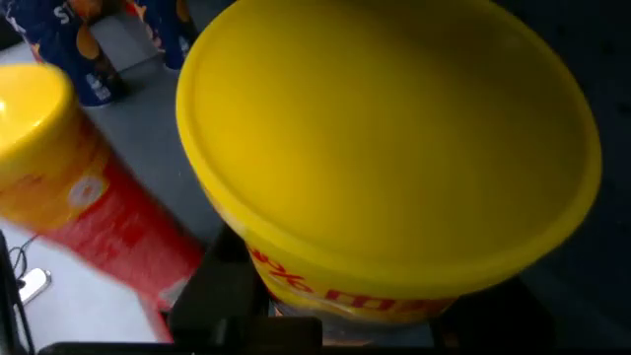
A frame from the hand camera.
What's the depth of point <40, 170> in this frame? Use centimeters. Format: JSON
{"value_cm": 12.7}
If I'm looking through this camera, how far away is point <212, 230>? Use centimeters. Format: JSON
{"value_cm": 32.3}
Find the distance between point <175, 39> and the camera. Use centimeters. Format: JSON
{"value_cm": 42.8}
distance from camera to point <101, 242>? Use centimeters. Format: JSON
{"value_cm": 17.3}
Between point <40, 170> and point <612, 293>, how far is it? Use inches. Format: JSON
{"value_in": 15.1}
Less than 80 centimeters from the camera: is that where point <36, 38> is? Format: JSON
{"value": true}
